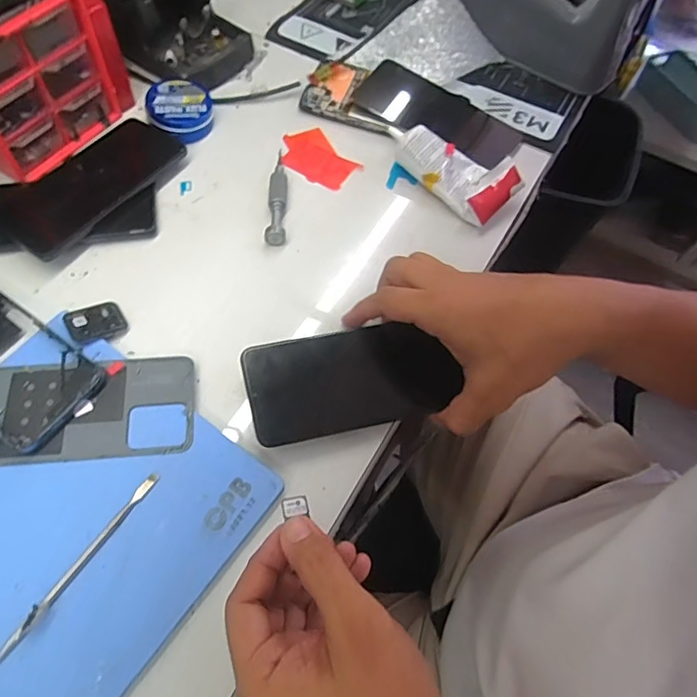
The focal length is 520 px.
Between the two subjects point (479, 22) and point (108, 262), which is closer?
point (108, 262)

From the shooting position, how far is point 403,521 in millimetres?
624

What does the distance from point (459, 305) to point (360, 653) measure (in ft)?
0.67

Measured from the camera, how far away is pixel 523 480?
0.54 meters

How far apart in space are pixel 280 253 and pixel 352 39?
30.4 cm

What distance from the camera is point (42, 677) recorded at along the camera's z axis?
0.28 meters

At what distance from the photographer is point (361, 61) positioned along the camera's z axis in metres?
0.56

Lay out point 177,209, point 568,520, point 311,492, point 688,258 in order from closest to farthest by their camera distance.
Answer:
point 311,492, point 568,520, point 177,209, point 688,258

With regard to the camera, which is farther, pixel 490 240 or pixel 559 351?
pixel 490 240

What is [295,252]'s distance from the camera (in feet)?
1.45

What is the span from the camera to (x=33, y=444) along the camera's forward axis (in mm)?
327

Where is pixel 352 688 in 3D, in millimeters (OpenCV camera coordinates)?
(0, 148, 226)

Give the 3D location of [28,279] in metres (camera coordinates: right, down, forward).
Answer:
(-0.264, -0.056, 0.403)

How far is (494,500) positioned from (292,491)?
27.8 centimetres

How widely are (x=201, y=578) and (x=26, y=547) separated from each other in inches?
4.37

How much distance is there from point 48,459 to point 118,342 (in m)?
0.10

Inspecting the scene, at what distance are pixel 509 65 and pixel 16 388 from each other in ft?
1.86

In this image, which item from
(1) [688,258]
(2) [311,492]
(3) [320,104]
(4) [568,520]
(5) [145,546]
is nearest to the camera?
(5) [145,546]

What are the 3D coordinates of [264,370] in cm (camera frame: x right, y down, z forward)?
(-6.2, 1.6, 36.2)

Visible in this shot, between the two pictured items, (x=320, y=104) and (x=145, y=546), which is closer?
(x=145, y=546)

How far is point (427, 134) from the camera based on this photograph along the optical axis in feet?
1.54

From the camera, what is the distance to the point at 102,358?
1.215ft

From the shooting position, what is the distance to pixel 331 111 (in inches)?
20.41
